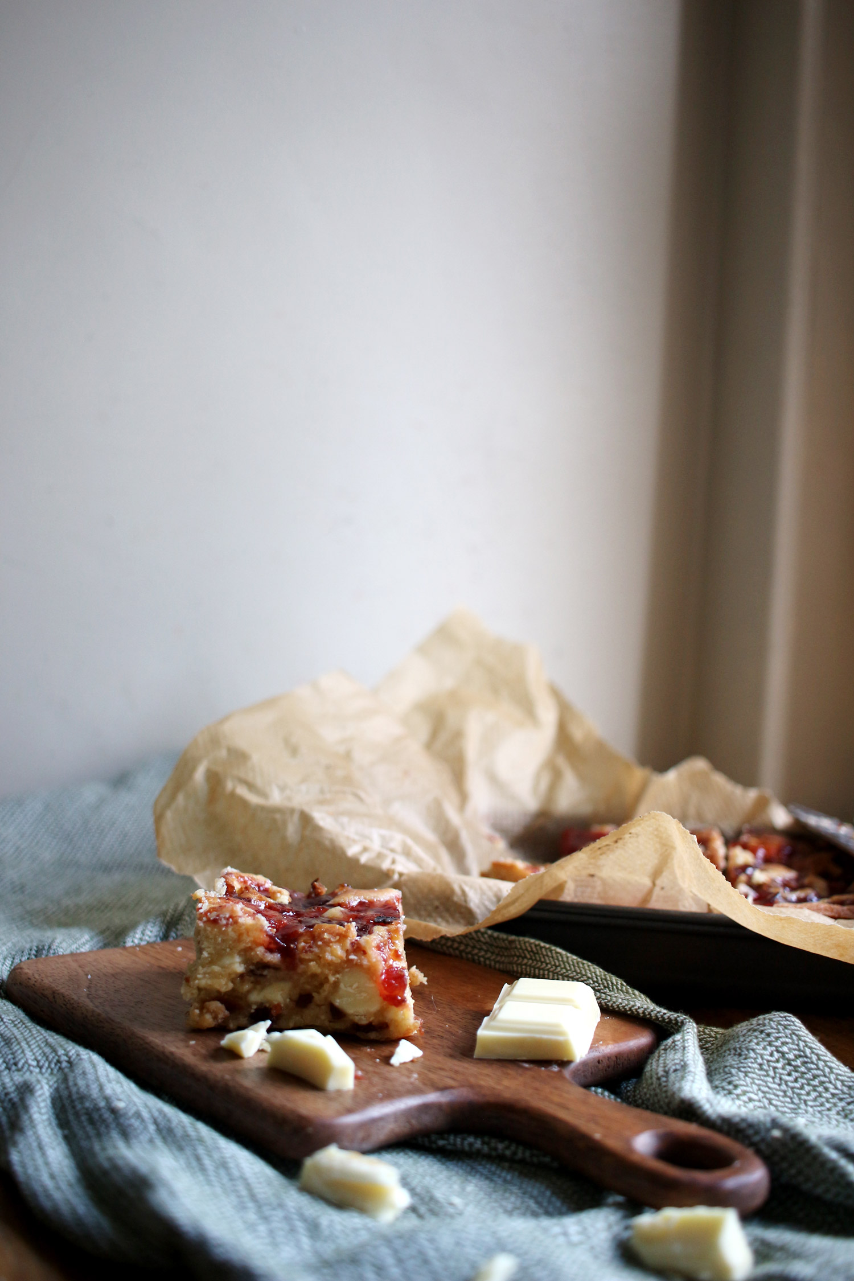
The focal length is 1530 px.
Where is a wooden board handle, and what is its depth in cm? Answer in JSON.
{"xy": [630, 1148], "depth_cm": 40.7}
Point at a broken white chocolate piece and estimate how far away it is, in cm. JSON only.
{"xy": [539, 1021], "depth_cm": 46.4}
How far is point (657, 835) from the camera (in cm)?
55.0
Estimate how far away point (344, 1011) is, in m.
0.477
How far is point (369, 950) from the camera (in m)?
0.476
